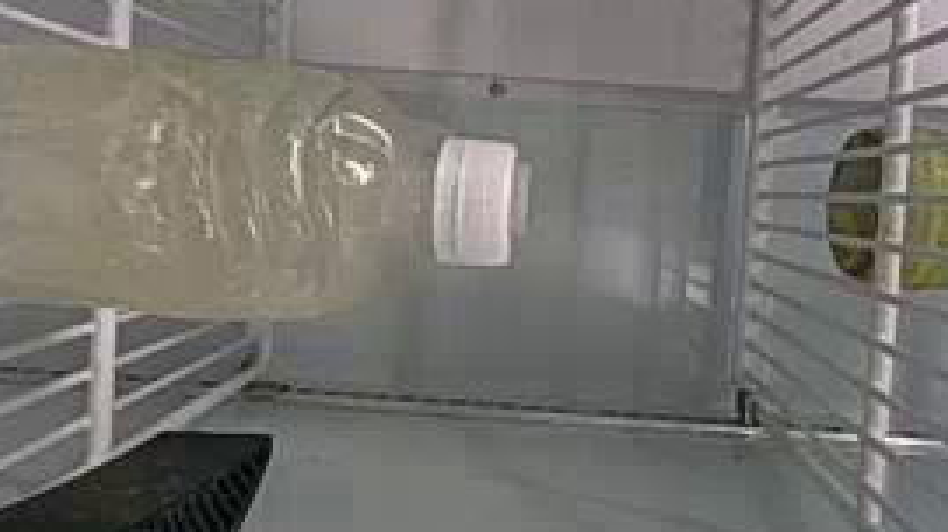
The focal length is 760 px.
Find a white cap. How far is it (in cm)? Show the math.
Location: (477, 187)
Opposite edges: (477, 141), (477, 264)
Size in the image = 264 - 141 = 123 px
True size ≈ 2.9 cm
Distance from the camera = focal length · true size / size in the image = 760 · 2.9 / 123 = 17.9 cm
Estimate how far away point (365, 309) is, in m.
0.468
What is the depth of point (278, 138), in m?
0.162
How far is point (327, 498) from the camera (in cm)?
30.0
